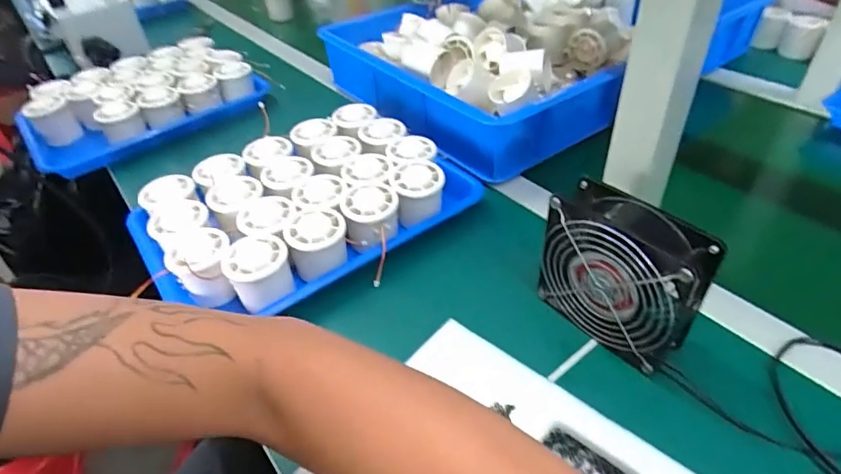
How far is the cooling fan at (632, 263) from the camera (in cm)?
38.8
